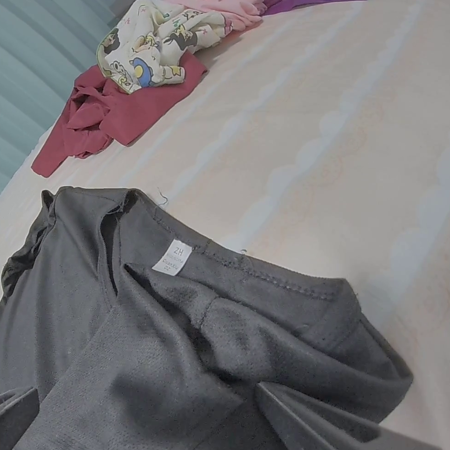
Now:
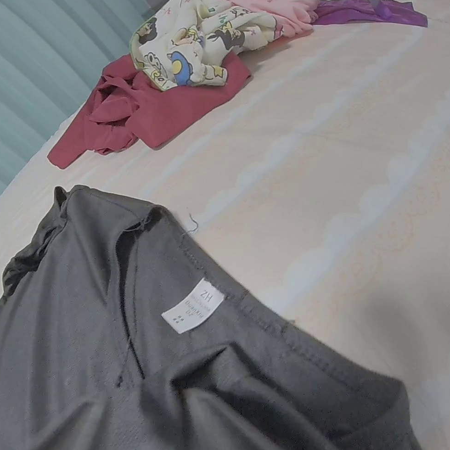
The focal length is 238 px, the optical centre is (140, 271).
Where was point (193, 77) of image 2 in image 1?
[154, 78]
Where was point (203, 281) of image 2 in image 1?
[174, 240]
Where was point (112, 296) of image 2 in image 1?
[101, 270]
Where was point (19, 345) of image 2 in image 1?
[23, 334]
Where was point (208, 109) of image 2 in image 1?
[170, 105]
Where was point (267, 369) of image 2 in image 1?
[231, 294]
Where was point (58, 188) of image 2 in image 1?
[45, 192]
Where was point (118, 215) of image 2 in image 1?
[100, 204]
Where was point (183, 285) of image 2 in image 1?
[159, 248]
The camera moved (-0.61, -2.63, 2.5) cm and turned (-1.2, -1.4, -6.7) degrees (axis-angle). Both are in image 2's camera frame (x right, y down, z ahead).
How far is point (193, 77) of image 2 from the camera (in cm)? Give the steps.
Match in image 1: (154, 78)
Lens distortion: too large to triangulate
Depth by eye ~ 19.7 cm
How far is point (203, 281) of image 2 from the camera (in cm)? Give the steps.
Match in image 1: (174, 240)
Lens distortion: small
Corrected for the turn = (174, 240) rotated by (1.2, 1.4, 6.7) degrees = (184, 239)
Shift in y = 239 - 281 = -42 px
Pixels from centre = 239 - 271 = -32 px
Depth = (focal length * move down - pixels from centre * move ahead) / shift = (238 * (-2.63) - (-32) * 2.5) / (-42) = (-625.94 - (-80)) / (-42) = -545.94 / (-42) = 13.0 cm
